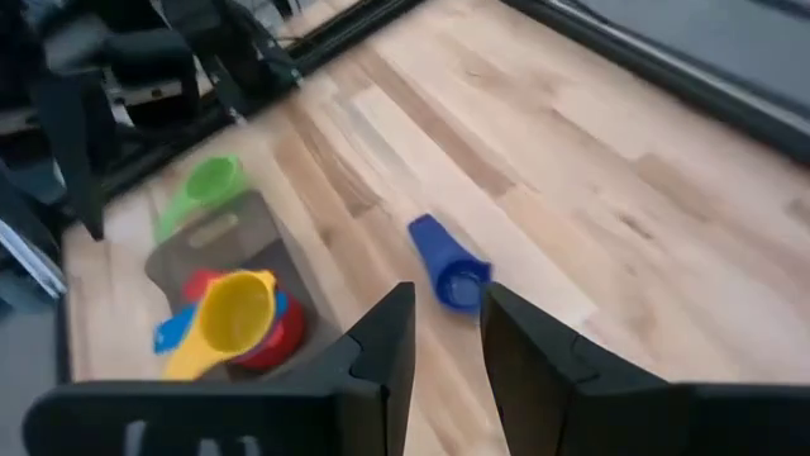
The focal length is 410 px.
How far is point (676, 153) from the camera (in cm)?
40.7
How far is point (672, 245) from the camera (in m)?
0.364
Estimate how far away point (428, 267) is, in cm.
39.4
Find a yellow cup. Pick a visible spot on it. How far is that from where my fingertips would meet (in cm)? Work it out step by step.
Where the fingertips would meet: at (450, 302), depth: about 10.9 cm
Yellow cup: at (234, 316), depth: about 38.3 cm
Ahead = object depth - fingertip depth = 38.3 - 10.9 = 27.4 cm
Right of the fingertips: about -17.6 cm
Down from the fingertips: about 6.0 cm
Distance = sqrt(ahead^2 + right^2 + down^2) = sqrt(27.4^2 + (-17.6)^2 + 6.0^2) = 33.1 cm
